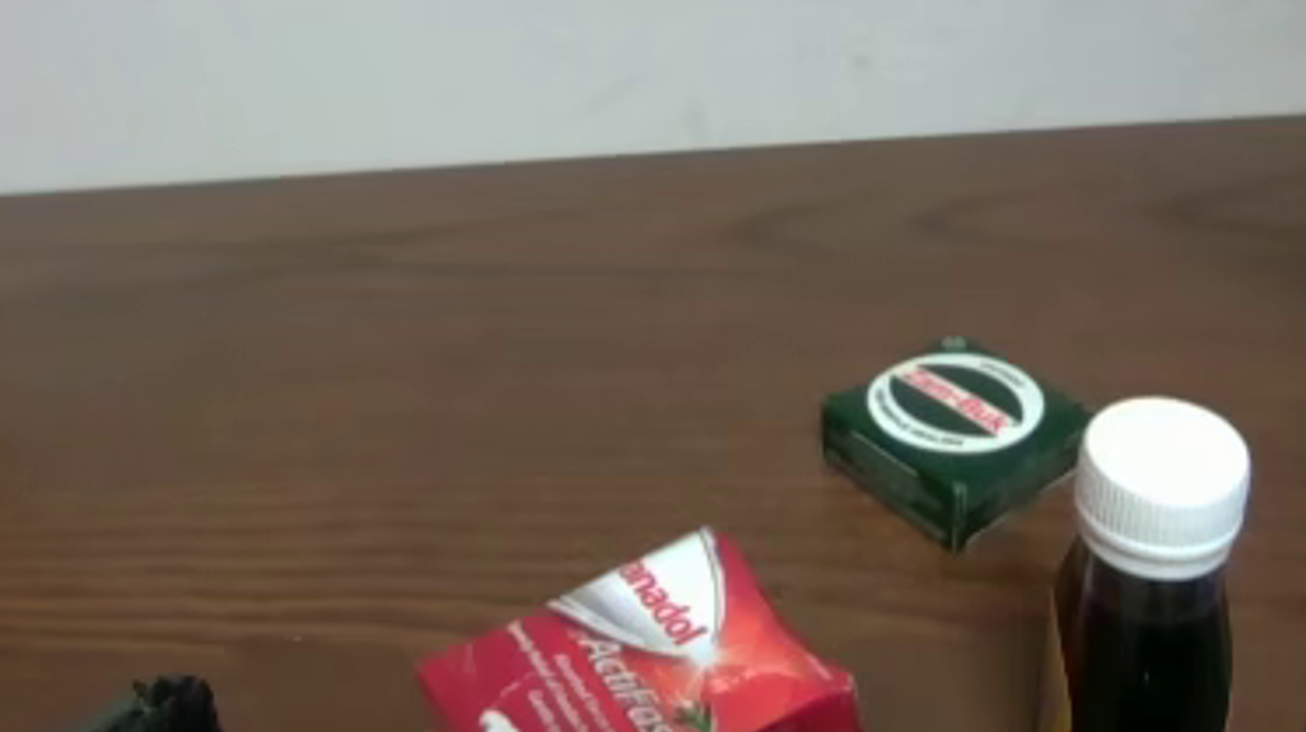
| range to the green box @ (950, 432) | 14.0 in. |
| range to the white ribbed cap | 8.1 in. |
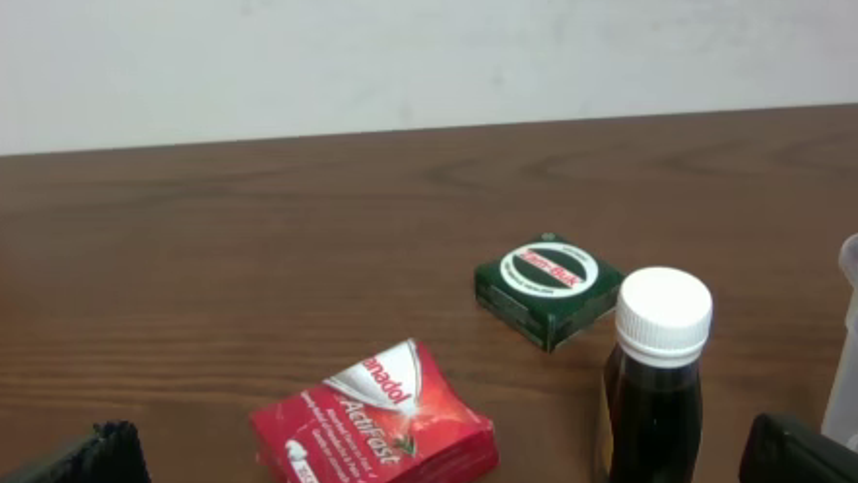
| range to the red box @ (373, 441) | 10.3 in. |
| range to the small dark bottle | 8.5 in. |
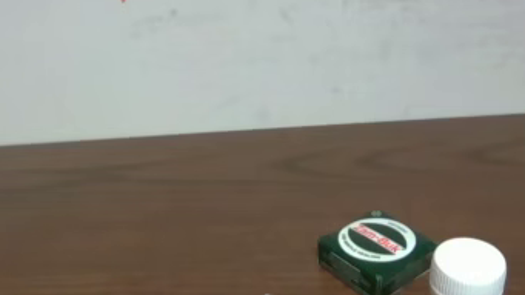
| range to the green box | 14.0 in. |
| range to the white ribbed cap | 8.2 in. |
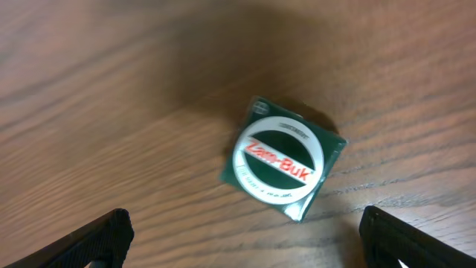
| range to the green box | 5.8 in. |
